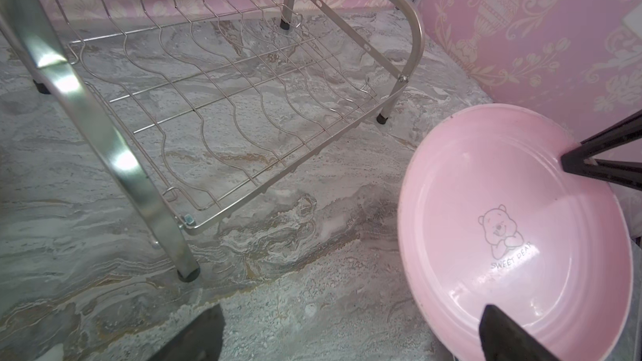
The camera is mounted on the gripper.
The side offset from the fingertips to the pink plate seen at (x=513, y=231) works out to 142 millimeters to the right.
The approach depth from the fingertips to the pink plate is about 119 millimeters.
